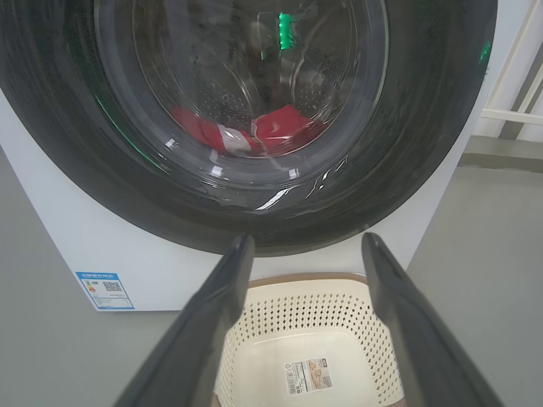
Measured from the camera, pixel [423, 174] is three hundred twenty-six millimetres away.
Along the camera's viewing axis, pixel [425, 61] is two hundred sixty-eight millimetres out.
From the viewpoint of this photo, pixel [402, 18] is two hundred fifty-eight millimetres away.
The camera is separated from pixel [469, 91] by two hundred seventy-one millimetres.
